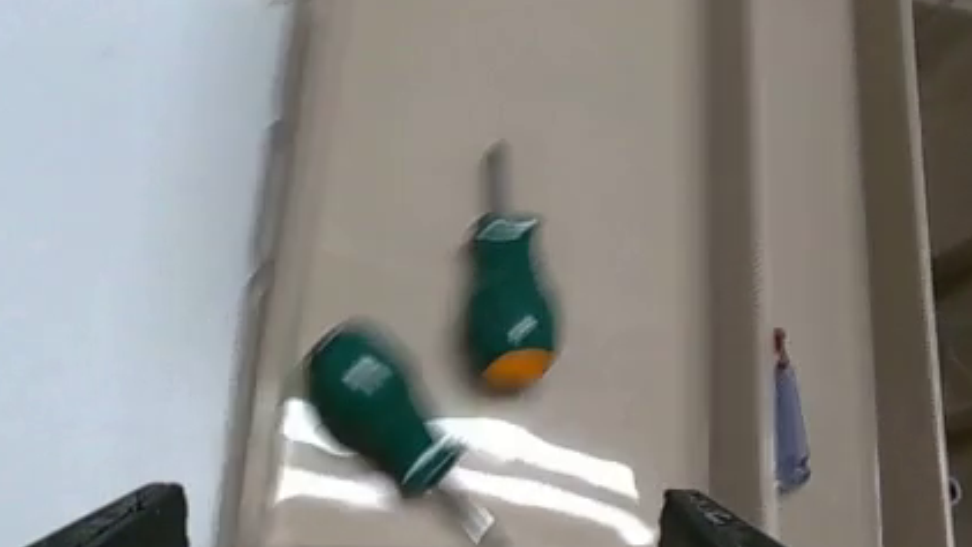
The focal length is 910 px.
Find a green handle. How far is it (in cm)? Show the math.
Location: (359, 386)
Edges: (318, 344), (445, 471)
Size in the image = √((445 − 318)² + (471 − 344)²) = 180 px
Actual size ≈ 6.0 cm
Distance from the camera = focal length × actual size ÷ size in the image = 910 × 6.0 ÷ 180 = 30.3 cm
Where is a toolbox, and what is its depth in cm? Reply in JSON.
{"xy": [855, 160], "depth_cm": 44.9}
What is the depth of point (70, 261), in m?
0.51
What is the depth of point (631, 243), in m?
0.35
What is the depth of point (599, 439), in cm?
32.6
